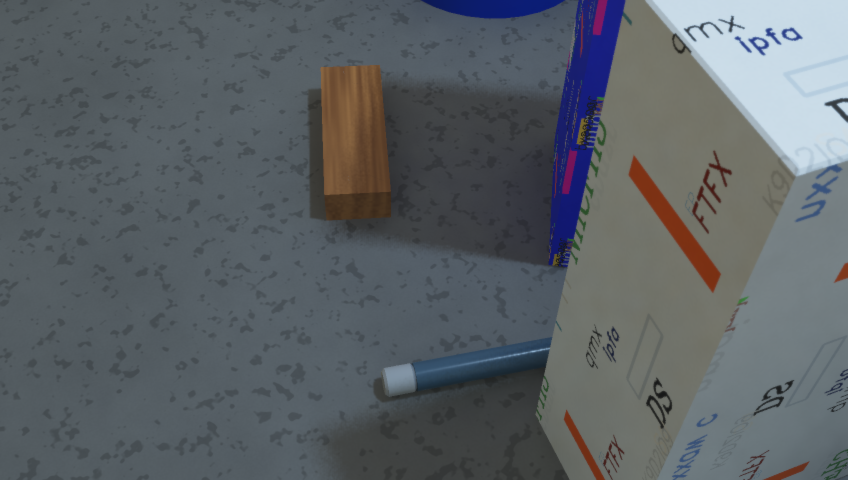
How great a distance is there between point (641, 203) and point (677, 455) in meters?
0.07

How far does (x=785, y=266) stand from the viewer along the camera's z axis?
0.19m

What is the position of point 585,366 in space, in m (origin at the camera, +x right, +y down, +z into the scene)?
(0.047, 0.037, 0.286)

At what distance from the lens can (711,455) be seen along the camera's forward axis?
0.861ft

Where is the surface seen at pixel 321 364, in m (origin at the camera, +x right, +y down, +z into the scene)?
(-0.037, 0.045, 0.355)

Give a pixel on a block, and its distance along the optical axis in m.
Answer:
(354, 143), 0.404 m

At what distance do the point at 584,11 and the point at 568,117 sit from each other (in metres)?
0.04

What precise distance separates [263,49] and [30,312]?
0.550 ft

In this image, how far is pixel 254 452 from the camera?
1.091ft

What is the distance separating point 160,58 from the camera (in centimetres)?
45.8

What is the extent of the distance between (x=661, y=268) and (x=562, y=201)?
132 millimetres

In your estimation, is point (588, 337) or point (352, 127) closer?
point (588, 337)

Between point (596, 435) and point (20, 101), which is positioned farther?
point (20, 101)

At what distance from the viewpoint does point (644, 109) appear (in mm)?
212

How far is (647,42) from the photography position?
0.20 m

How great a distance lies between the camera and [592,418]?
292 mm

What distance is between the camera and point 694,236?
20.7cm

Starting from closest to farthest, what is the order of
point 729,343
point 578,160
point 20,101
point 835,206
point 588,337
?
point 835,206
point 729,343
point 588,337
point 578,160
point 20,101
